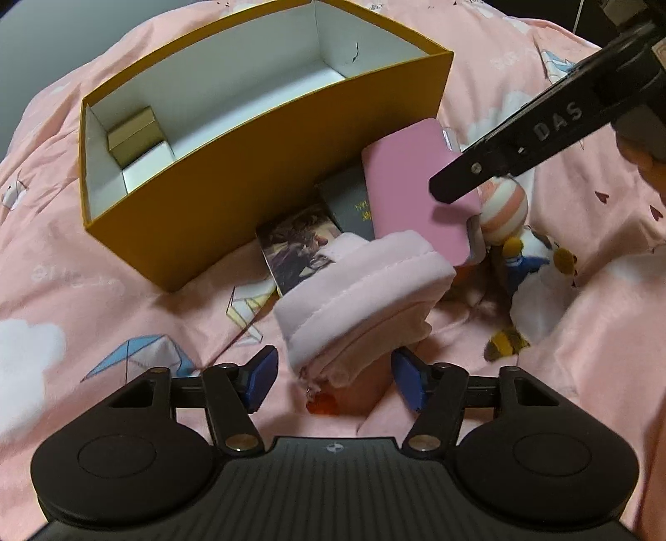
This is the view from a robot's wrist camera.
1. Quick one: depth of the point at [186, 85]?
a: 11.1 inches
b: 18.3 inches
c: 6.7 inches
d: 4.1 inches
a
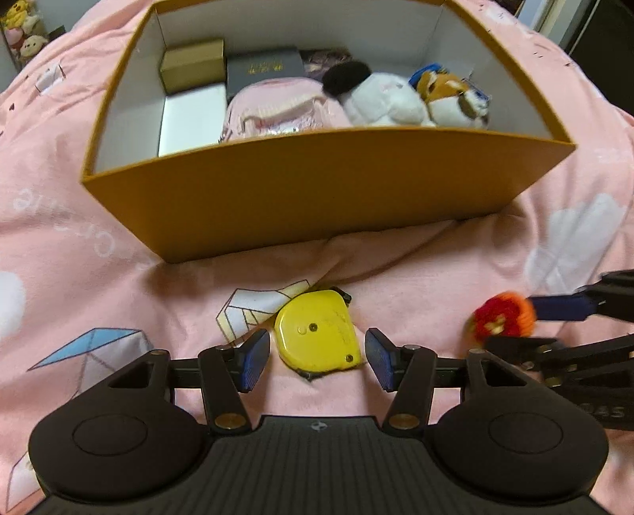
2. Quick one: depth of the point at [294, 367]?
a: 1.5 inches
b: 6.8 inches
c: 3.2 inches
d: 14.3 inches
b
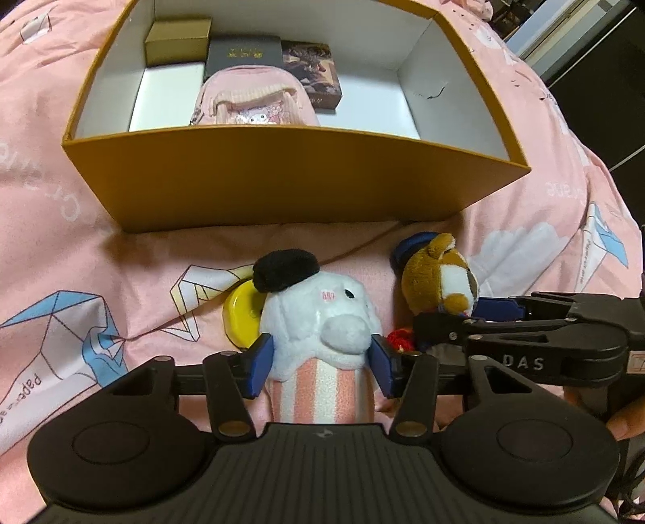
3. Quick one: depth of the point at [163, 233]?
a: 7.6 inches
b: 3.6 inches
a
